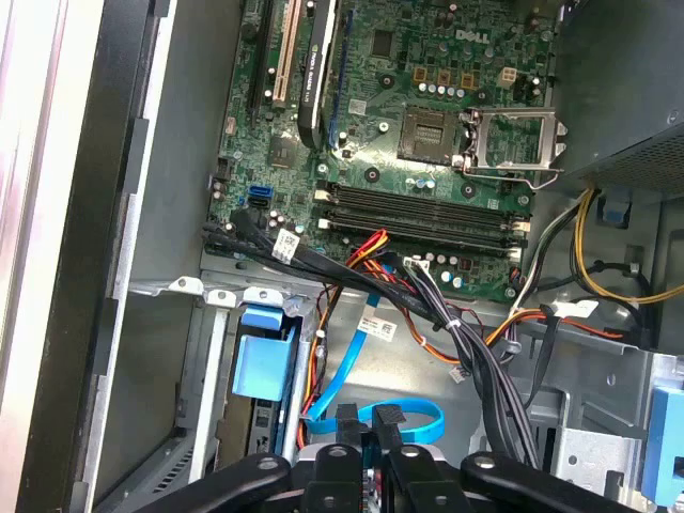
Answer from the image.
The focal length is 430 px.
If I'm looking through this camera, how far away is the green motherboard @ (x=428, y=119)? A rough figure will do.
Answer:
Close to 33cm.
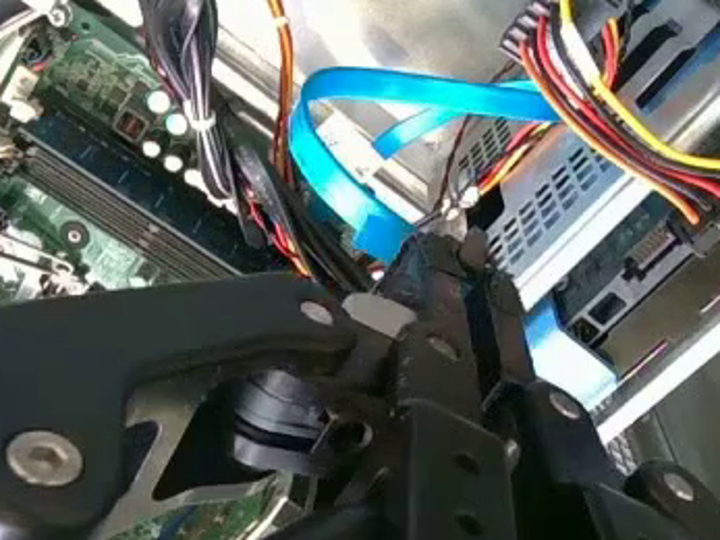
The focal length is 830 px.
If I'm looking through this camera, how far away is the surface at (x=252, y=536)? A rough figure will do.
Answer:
Close to 32cm.
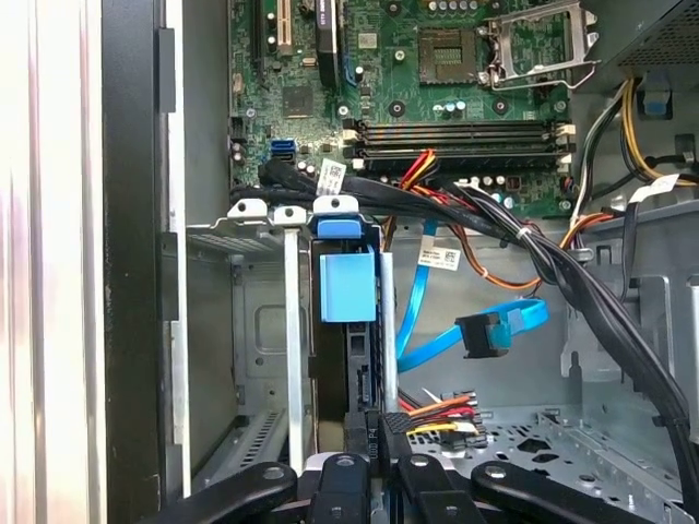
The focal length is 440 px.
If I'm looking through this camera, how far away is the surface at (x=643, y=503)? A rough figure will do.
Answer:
Close to 20cm.
